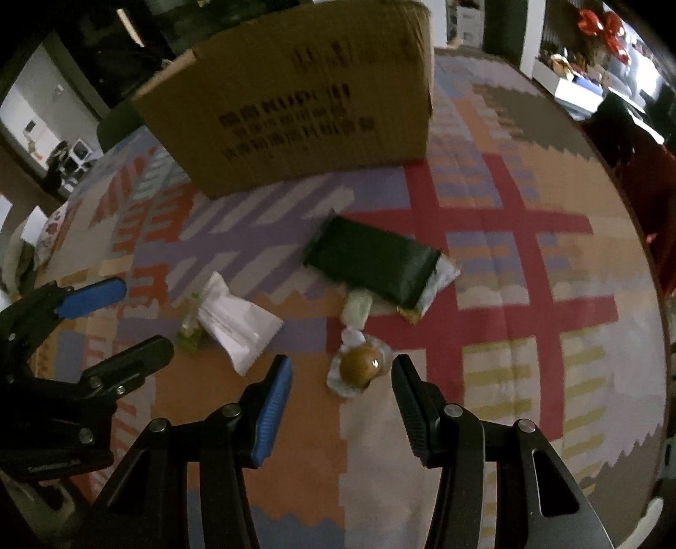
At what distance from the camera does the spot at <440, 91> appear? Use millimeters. ~265 millimeters
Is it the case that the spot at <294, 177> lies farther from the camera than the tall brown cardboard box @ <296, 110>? yes
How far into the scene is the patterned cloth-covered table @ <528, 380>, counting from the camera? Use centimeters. ~13.9 centimeters
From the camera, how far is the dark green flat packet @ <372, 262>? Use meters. ~0.174 meters
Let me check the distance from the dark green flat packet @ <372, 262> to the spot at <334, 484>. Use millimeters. ~154 millimeters
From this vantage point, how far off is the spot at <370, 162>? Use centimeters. ~21.4 centimeters
